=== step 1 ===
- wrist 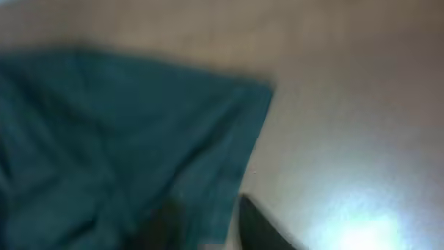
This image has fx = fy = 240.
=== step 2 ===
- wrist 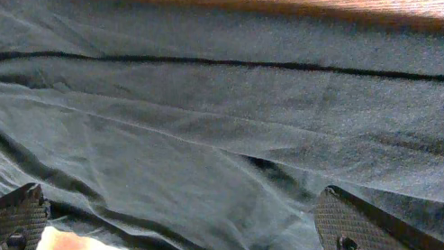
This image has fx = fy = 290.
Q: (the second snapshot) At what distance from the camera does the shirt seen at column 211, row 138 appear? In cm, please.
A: Maybe 21.4 cm.
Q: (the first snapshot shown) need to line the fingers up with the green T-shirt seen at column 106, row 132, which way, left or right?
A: Pretty sure it's left.
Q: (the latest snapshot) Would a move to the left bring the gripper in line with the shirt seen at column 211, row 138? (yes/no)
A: No.
